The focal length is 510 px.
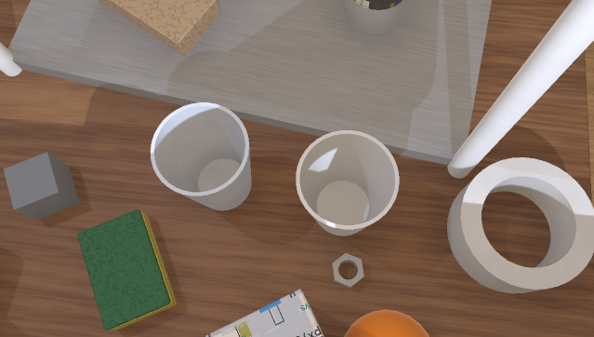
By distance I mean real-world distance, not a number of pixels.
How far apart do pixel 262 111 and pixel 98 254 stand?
195 millimetres

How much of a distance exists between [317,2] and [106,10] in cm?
21.7

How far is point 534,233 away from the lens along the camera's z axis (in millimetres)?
455

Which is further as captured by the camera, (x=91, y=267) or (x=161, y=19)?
(x=161, y=19)

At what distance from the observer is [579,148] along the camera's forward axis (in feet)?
1.565

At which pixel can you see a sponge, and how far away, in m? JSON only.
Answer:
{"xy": [125, 270], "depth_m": 0.438}

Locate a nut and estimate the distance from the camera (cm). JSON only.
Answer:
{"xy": [350, 260], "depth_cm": 44.2}

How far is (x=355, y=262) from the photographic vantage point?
1.449 ft

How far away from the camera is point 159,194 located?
48.3cm

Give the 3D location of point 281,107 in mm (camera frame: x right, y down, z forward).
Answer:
(-15, -58, 485)

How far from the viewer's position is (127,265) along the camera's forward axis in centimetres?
43.9

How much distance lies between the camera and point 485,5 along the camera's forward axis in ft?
1.667

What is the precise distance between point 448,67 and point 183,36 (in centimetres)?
25.6

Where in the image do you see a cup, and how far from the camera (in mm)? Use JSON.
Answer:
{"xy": [204, 155], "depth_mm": 470}

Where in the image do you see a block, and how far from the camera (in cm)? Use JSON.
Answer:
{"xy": [41, 186], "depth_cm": 44.8}

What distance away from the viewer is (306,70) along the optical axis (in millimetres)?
496

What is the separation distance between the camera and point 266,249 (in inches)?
18.21

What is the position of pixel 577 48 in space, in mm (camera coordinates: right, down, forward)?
(142, -60, 255)

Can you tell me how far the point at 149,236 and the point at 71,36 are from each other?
22.8cm

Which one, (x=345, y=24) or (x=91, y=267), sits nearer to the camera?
(x=91, y=267)
